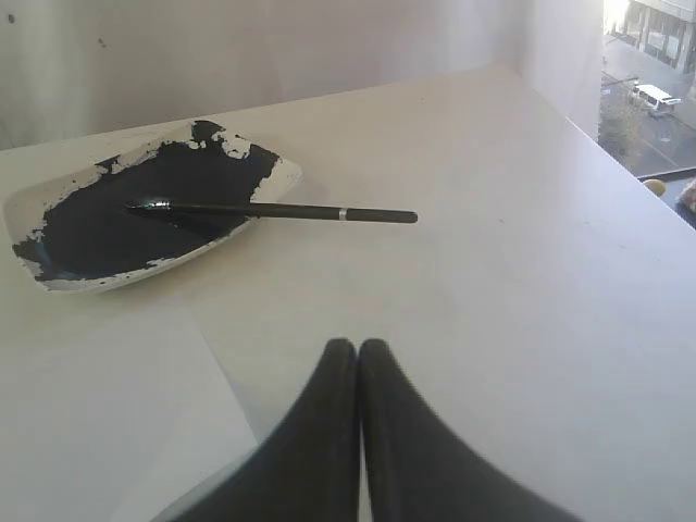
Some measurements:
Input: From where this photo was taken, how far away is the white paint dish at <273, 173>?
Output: 531 mm.
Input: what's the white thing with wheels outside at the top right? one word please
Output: vehicle
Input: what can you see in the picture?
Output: a paintbrush resting on a paint-covered white dish, a sheet of white paper, a pale table, dark gripper fingers and a vehicle outside.
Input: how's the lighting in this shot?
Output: it's fairly bright, with a slightly hazy, washed-out look.
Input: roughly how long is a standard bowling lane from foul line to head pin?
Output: about 60 feet
